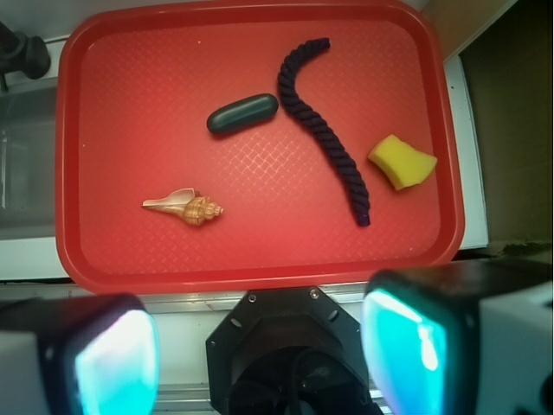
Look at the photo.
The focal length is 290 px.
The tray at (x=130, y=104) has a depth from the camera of 302 millimetres.
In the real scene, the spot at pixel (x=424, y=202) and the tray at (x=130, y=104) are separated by 336 millimetres, point to point.
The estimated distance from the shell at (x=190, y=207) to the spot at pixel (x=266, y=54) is 188 millimetres.
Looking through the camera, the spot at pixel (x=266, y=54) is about 310 millimetres away.
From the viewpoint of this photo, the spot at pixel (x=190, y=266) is 291 millimetres away.
